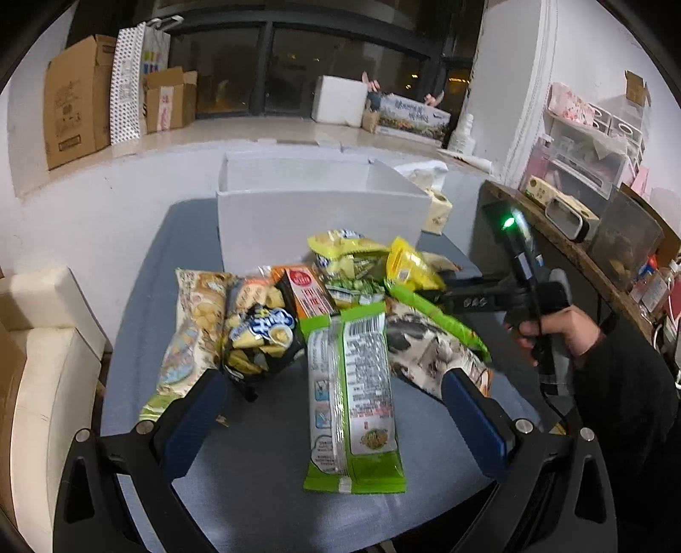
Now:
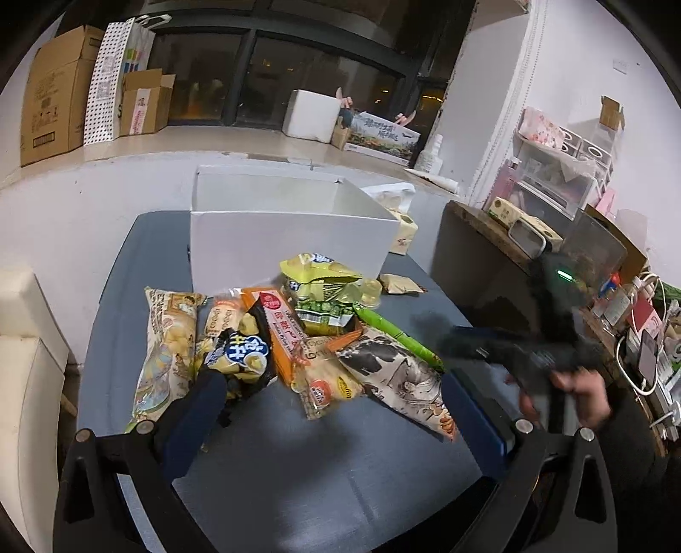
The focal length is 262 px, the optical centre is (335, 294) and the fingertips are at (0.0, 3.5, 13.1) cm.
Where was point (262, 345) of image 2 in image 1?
[288, 318]
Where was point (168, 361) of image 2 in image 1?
[194, 336]
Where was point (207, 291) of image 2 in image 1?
[238, 271]
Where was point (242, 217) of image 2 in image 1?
[270, 197]
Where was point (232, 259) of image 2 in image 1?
[262, 239]
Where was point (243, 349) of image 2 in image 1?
[268, 322]
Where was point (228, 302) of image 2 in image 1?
[258, 280]
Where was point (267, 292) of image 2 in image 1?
[297, 270]
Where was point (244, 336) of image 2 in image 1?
[269, 309]
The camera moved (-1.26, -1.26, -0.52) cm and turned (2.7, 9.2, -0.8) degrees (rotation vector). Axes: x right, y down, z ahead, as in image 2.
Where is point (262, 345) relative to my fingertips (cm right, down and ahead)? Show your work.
Match in image 1: (288, 318)
Lens distortion: too large to triangulate
Depth by eye ≈ 21.2 cm
Right of the camera ≈ -6.1 cm
Down from the camera ≈ 4.3 cm
Offset = (right, down, depth) − fingertips = (-6.1, 4.3, 21.2) − (0.0, 3.5, 13.1) = (-6.1, 0.8, 8.1) cm
Would closing now pinch that exact spot? no
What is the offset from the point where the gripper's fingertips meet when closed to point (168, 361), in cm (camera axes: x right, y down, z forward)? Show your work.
Match in image 1: (194, 336)
Lens distortion: too large to triangulate
Depth by eye ≈ 18.0 cm
Right of the camera ≈ -13.9 cm
Down from the camera ≈ 5.6 cm
Offset = (right, down, depth) − fingertips = (-13.9, 5.6, 18.0) − (0.0, 3.5, 13.1) = (-13.9, 2.1, 4.9) cm
Would closing now pinch that exact spot? no
